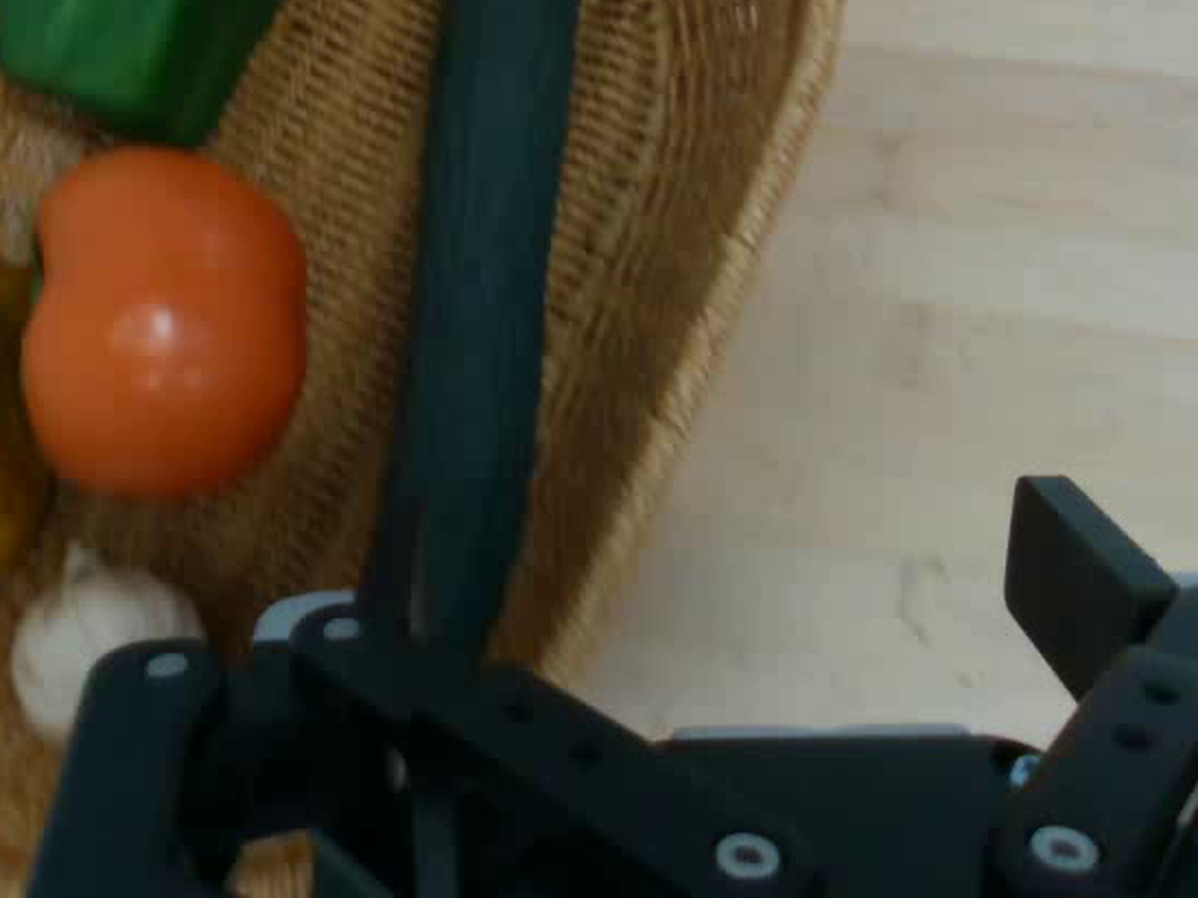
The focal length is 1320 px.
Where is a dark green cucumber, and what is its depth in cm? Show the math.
Location: (451, 521)
Edge pixels: (421, 238), (546, 255)
Size in the image = sqrt((546 - 421)^2 + (255 - 238)^2) = 126 px
Actual size ≈ 3.5 cm
Distance = focal length * actual size / size in the image = 1320 * 3.5 / 126 = 36.7 cm
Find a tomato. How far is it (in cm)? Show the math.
Location: (165, 331)
Edge pixels: (163, 149), (163, 494)
Size in the image = 494 - 149 = 345 px
Actual size ≈ 8.7 cm
Distance = focal length * actual size / size in the image = 1320 * 8.7 / 345 = 33.3 cm
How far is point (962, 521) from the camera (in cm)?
34.7
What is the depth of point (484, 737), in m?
0.112
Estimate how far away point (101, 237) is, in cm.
31.5
